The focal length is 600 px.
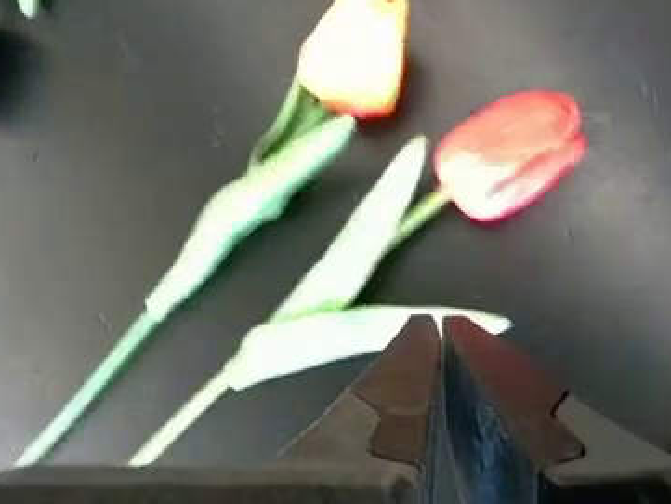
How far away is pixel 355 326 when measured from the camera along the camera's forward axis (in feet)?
0.66

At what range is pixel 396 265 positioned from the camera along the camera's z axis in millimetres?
206

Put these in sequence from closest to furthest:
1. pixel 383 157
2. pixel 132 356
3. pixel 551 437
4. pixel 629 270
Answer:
pixel 551 437 → pixel 629 270 → pixel 383 157 → pixel 132 356

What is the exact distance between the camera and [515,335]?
0.635ft

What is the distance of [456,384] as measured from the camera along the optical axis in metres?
0.09

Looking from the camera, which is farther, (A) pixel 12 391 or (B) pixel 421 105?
(A) pixel 12 391

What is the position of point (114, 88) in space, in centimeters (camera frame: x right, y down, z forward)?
(-8.6, -6.4, 24.0)

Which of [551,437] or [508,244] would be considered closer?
[551,437]

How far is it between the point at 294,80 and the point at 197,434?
0.435 ft

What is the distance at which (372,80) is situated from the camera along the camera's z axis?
0.616 ft

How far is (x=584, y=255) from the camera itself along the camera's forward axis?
0.19 m

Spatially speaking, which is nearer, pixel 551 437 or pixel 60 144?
pixel 551 437

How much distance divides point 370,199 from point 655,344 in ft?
0.33

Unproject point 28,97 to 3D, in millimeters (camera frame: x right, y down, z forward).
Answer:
(-123, -63, 252)

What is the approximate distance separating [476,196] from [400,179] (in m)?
0.03

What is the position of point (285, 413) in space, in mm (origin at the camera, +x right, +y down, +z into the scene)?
(-17, 57, 216)

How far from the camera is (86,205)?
0.794ft

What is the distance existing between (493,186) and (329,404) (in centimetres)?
9.4

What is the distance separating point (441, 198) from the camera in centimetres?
19.9

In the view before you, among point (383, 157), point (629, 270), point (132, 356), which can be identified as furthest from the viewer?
point (132, 356)

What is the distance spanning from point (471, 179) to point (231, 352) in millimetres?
107

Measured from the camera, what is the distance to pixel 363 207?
0.656 ft

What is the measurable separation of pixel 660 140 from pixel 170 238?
0.17 metres
